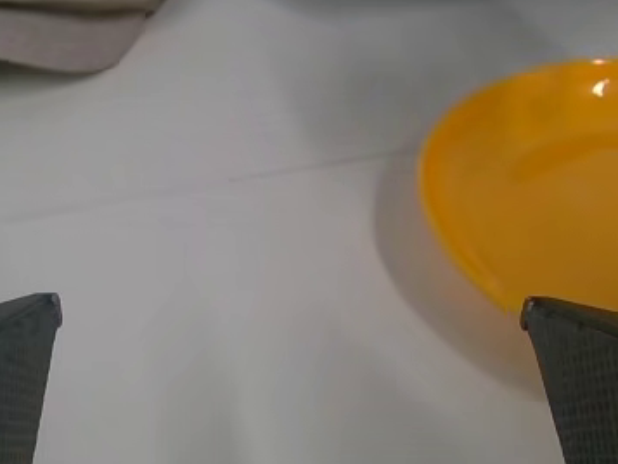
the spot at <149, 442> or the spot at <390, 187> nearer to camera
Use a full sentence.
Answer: Depth-wise, of the spot at <149, 442> and the spot at <390, 187>, the nearer is the spot at <149, 442>.
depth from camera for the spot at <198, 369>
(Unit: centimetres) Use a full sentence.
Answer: Measured from the camera, the spot at <198, 369> is 21.5 cm away.
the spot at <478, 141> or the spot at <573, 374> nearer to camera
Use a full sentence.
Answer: Between the spot at <478, 141> and the spot at <573, 374>, the one more in the foreground is the spot at <573, 374>.
